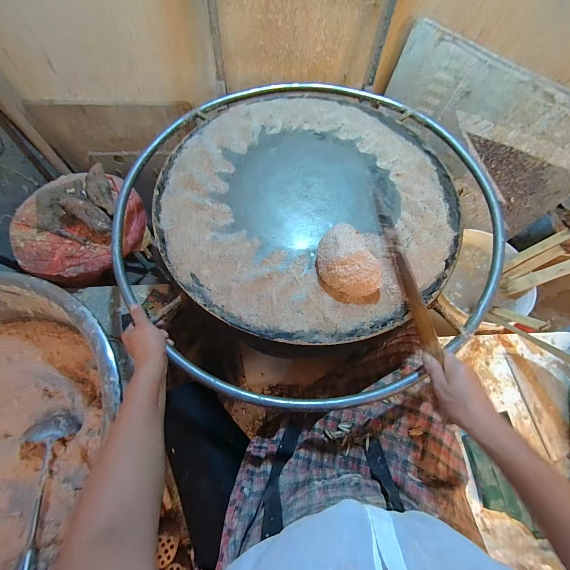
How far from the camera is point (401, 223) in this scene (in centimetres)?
53.3

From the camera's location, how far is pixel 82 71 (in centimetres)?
77.1

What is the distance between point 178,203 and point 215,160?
0.14m

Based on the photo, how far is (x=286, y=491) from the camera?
1.325ft

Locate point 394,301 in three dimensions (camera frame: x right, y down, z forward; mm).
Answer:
(197, 30, 468)

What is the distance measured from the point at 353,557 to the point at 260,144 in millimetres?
687

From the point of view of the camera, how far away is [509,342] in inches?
25.55

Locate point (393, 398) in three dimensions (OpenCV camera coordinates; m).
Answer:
(0.208, 0.219, 0.502)

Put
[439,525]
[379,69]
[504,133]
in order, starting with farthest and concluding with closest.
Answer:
[379,69]
[504,133]
[439,525]

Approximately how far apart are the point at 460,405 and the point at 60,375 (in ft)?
2.50

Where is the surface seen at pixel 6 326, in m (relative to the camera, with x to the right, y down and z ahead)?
(-0.618, 0.091, 0.578)

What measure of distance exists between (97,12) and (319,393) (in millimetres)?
1097

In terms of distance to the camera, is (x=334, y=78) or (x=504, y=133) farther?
(x=334, y=78)

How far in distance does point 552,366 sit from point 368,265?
1.915ft

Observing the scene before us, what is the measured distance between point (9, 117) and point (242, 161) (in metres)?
0.81

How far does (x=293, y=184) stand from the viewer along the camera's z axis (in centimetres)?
56.2

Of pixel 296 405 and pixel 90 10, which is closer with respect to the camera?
pixel 296 405

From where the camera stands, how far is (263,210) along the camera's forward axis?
1.764 ft

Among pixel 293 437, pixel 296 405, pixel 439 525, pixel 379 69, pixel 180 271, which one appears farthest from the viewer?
pixel 379 69

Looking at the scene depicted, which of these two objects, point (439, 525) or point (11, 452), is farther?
point (11, 452)

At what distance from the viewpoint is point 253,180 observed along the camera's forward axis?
565mm

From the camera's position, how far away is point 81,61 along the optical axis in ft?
2.46

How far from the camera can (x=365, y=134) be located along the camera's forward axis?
2.066 feet
